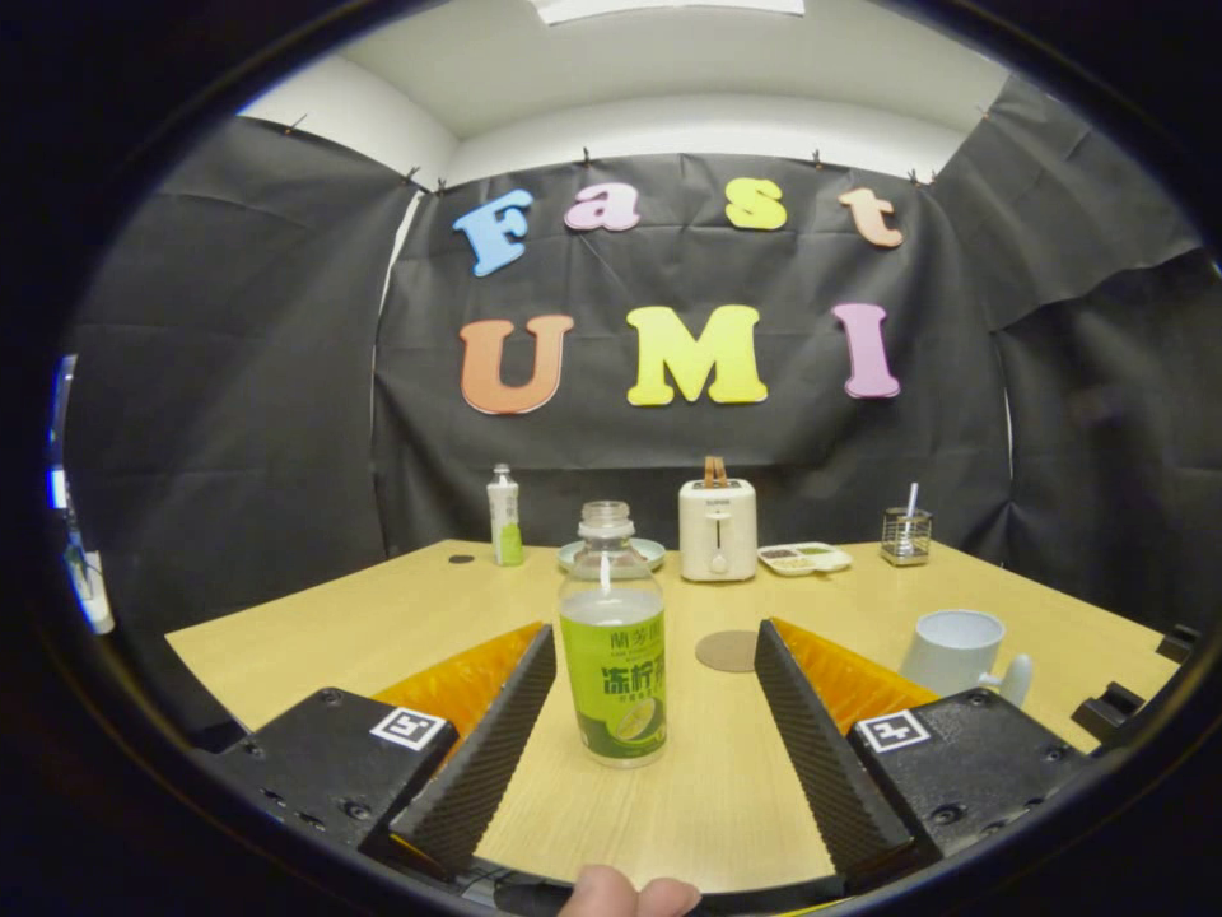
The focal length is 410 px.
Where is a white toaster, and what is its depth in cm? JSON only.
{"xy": [716, 531], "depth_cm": 61.4}
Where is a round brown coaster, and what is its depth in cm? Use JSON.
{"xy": [727, 651], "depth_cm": 37.8}
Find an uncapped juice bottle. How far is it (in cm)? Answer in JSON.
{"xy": [611, 637], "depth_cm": 18.6}
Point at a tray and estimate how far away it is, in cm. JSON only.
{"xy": [805, 558], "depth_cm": 66.0}
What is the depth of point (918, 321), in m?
0.921
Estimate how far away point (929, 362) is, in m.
0.920
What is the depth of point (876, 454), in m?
0.942
